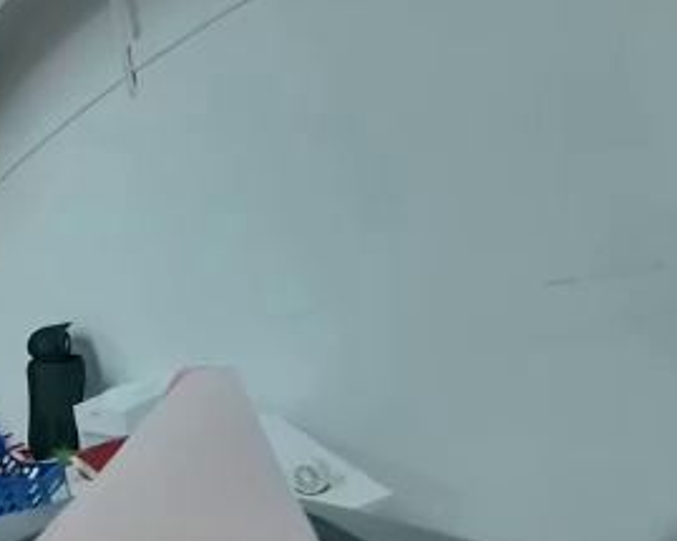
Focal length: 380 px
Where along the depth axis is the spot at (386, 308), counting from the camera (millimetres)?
Roughly 1125 millimetres.
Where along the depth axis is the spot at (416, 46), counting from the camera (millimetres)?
Roughly 1068 millimetres.
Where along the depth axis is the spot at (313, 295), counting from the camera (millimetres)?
Roughly 1185 millimetres.
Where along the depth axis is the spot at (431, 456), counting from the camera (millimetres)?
Roughly 1094 millimetres.
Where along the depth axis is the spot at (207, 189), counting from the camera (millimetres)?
Roughly 1278 millimetres.
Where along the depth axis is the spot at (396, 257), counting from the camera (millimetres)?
Roughly 1114 millimetres.
